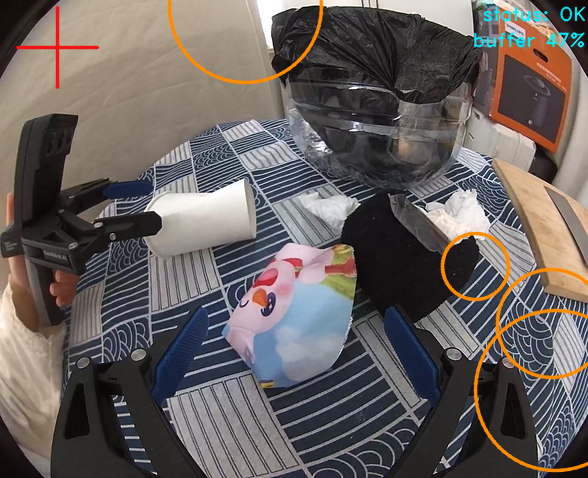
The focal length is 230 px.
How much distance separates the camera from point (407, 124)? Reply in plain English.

Somewhere near 15.6 centimetres.

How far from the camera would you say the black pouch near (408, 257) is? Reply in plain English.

Depth: 10.9 centimetres.

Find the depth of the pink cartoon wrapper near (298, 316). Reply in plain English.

Close to 11.9 centimetres.

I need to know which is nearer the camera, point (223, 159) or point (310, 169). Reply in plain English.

It looks like point (310, 169) is nearer.

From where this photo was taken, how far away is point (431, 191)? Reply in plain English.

Looks like 22.7 centimetres.

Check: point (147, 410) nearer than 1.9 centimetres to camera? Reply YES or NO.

NO

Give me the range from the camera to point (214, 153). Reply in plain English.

It's 35.4 centimetres away.

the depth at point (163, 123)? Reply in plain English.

Roughly 34.6 centimetres from the viewpoint.

